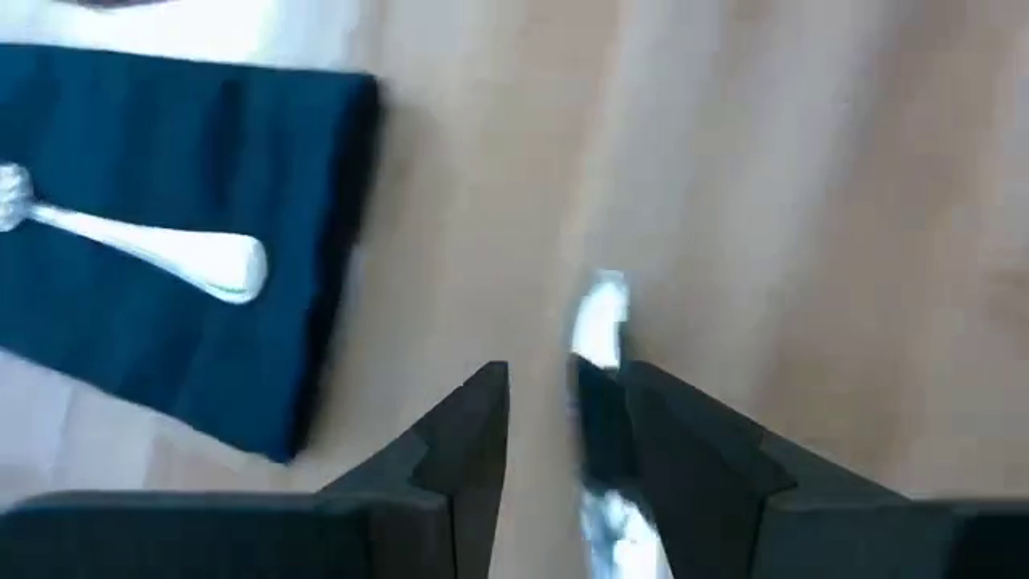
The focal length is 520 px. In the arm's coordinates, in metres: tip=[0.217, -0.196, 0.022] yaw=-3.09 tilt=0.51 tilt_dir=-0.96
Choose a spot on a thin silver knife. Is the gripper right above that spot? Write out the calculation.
Thin silver knife: pixel (598, 328)
Spot straight below the gripper: (591, 373)
Error right in the picture: about 0.002 m
Error up in the picture: about 0.012 m
Picture right, in the arm's axes = (cos(yaw), sin(yaw)) = (cos(-3.09), sin(-3.09)) = (-0.999, -0.052)
Picture up, in the arm's axes = (-sin(yaw), cos(yaw)) = (0.052, -0.999)
Move = error right * picture right + error up * picture up = 0.002 * (-0.999, -0.052) + 0.012 * (0.052, -0.999) = (-0.001, -0.012) m
New position = tip + move = (0.217, -0.196) + (-0.001, -0.012) = (0.216, -0.208) m
Distance to move = sqrt((-0.001)^2 + (-0.012)^2) = 0.012 m
Lined up (within 0.02 m)? 0.012 < 0.02, so yes
